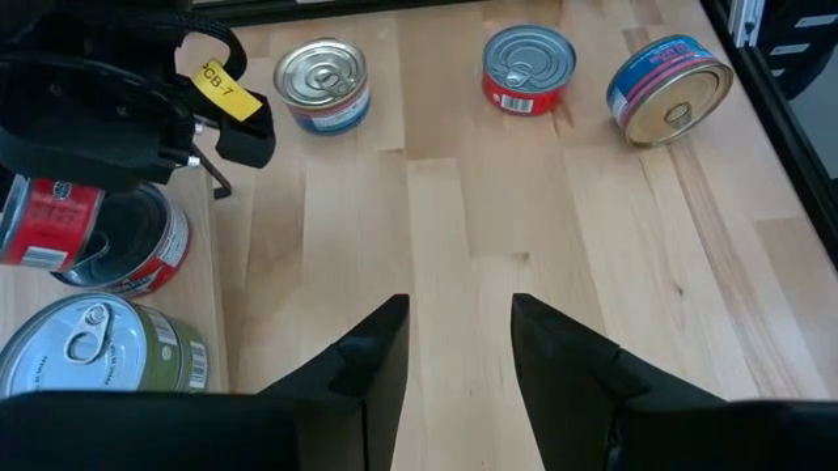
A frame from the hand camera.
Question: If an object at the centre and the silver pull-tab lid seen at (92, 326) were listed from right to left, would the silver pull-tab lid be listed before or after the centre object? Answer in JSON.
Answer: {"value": "after"}

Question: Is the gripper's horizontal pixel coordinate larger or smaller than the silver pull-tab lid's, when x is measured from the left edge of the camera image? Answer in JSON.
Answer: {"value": "larger"}

